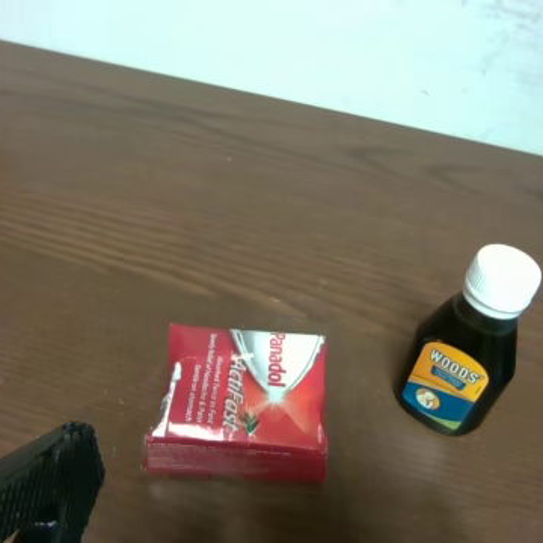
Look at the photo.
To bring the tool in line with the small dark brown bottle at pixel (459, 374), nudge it right.
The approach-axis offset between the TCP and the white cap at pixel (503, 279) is 120 millimetres.
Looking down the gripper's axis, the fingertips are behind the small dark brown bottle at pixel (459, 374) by 128 millimetres.
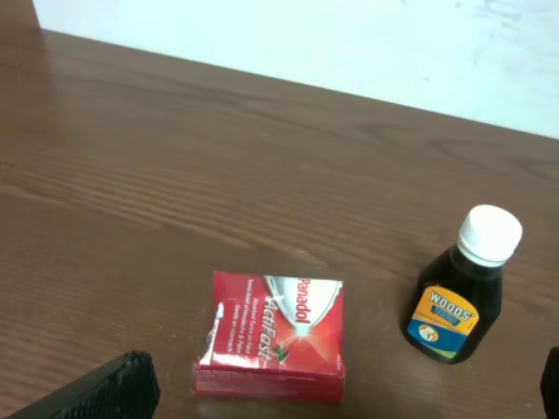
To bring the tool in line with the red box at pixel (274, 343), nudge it left.
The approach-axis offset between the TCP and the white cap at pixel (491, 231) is 122 millimetres.
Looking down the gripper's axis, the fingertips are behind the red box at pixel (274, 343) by 110 millimetres.
